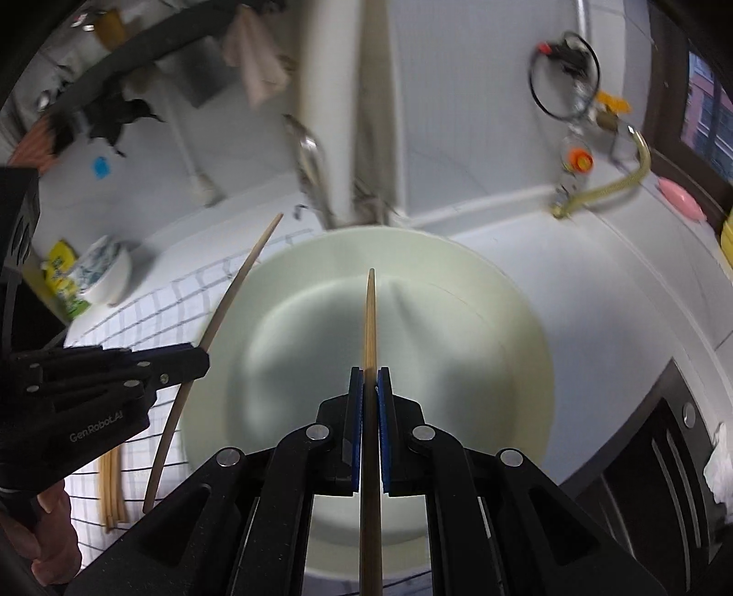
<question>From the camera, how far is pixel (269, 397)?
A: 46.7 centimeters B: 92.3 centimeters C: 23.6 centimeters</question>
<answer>C</answer>
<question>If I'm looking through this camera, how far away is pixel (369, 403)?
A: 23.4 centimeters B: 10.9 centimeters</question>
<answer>B</answer>
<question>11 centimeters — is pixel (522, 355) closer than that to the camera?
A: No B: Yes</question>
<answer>A</answer>
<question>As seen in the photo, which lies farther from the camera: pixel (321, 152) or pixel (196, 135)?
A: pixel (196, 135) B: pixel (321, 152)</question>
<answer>A</answer>
